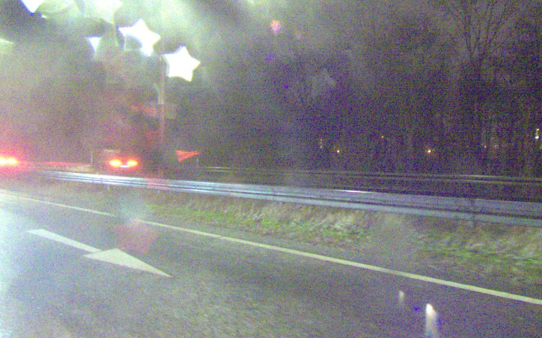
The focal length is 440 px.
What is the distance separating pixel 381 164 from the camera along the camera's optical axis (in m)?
22.5

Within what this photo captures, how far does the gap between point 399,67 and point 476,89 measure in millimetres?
20602

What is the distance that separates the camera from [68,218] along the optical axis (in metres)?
10.2

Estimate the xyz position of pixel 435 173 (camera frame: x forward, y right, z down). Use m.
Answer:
(20.26, 7.93, 0.20)

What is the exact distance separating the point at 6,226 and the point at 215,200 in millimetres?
4227

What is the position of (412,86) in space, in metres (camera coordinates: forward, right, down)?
(23.21, 7.83, -4.44)

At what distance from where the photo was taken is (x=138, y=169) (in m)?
30.2

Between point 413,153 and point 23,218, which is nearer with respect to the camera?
point 23,218

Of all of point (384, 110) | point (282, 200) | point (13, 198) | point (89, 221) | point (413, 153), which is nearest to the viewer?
point (282, 200)

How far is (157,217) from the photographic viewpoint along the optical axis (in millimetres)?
9859

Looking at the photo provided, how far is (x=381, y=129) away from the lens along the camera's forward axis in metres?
22.7

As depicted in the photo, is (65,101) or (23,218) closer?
(23,218)

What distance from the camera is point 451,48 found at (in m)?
21.7

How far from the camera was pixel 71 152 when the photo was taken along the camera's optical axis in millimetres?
55428

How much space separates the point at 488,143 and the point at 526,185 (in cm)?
592

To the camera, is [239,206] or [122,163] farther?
[122,163]

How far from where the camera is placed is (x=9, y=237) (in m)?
8.23

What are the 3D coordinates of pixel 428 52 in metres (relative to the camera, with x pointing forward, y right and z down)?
(22.29, 8.44, -6.08)

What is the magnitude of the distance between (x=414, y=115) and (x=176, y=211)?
15.6 m

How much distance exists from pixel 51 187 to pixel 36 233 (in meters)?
9.65

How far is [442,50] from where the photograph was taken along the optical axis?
2211 centimetres

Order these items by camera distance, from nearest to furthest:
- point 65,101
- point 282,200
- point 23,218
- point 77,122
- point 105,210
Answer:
1. point 282,200
2. point 23,218
3. point 105,210
4. point 77,122
5. point 65,101

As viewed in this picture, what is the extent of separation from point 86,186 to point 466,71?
33.3 metres
